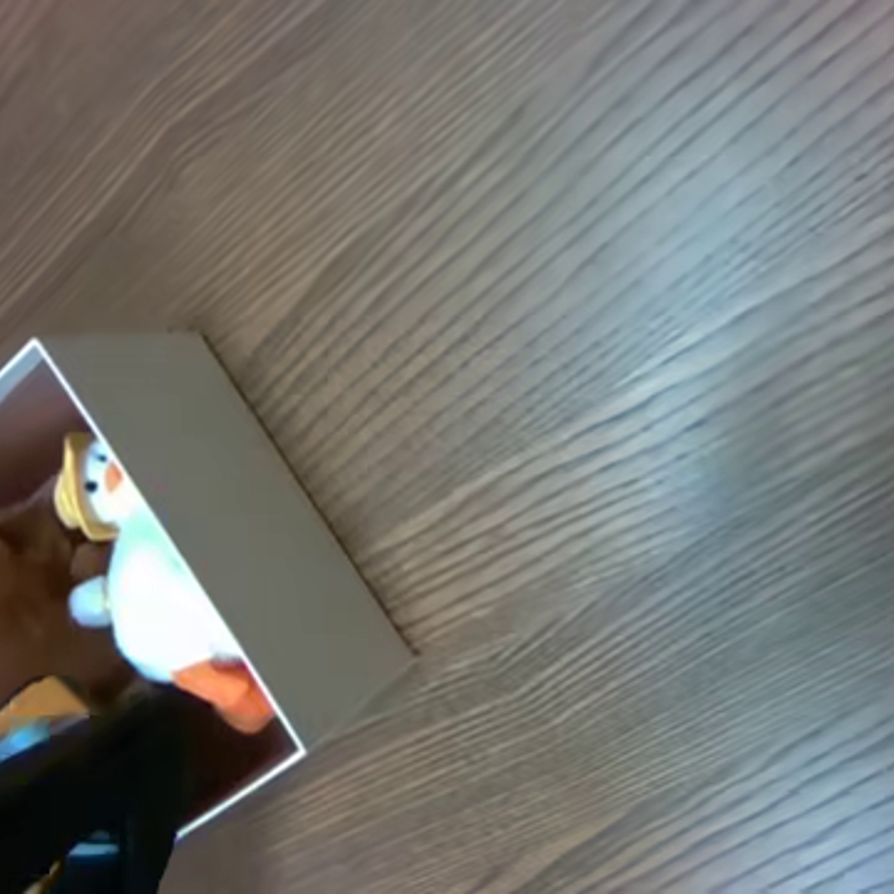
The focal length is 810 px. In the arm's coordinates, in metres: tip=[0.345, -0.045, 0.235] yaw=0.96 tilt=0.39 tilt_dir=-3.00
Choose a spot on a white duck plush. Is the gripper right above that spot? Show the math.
White duck plush: at (145, 597)
Going straight down, the gripper lands at: (722, 444)
Error right in the image ≈ -0.232 m
Error up in the image ≈ -0.067 m
Image right, in the arm's axes = (cos(yaw), sin(yaw)) = (cos(0.96), sin(0.96)) = (0.574, 0.819)
Image up, in the arm's axes = (-sin(yaw), cos(yaw)) = (-0.819, 0.574)
Move = error right × image right + error up × image up = -0.232 × (0.574, 0.819) + (-0.067) × (-0.819, 0.574) = (-0.078, -0.228) m
New position = tip + move = (0.345, -0.045) + (-0.078, -0.228) = (0.267, -0.273) m
Distance to move = √((-0.078)² + (-0.228)²) = 0.241 m
Lined up (within 0.02 m)? 0.241 ≥ 0.02, so no
